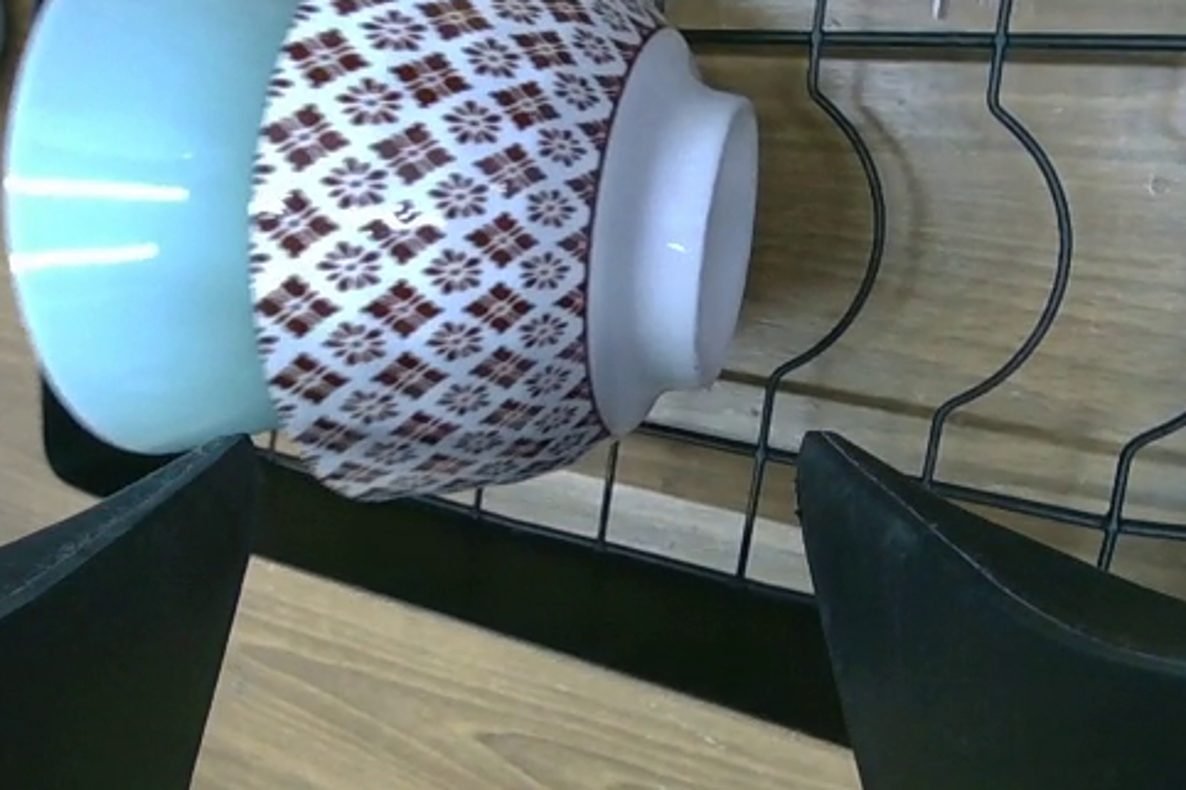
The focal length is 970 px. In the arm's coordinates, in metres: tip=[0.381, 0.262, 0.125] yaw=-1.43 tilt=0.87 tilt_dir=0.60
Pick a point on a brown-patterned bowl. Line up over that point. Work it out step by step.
Brown-patterned bowl: pixel (446, 190)
Where the gripper would land: (570, 439)
Gap right in the image: about -0.007 m
Gap up in the image: about 0.041 m
Image right, in the arm's axes = (cos(yaw), sin(yaw)) = (cos(-1.43), sin(-1.43)) = (0.140, -0.990)
Image up, in the arm's axes = (-sin(yaw), cos(yaw)) = (0.990, 0.140)
Move = gap right * image right + gap up * image up = -0.007 * (0.140, -0.990) + 0.041 * (0.990, 0.140) = (0.040, 0.013) m
Goal = tip + move = (0.381, 0.262) + (0.040, 0.013) = (0.421, 0.275) m
Length of the move = sqrt(0.040^2 + 0.013^2) = 0.042 m
Lined up already (within 0.02 m)? 0.042 >= 0.02, so no
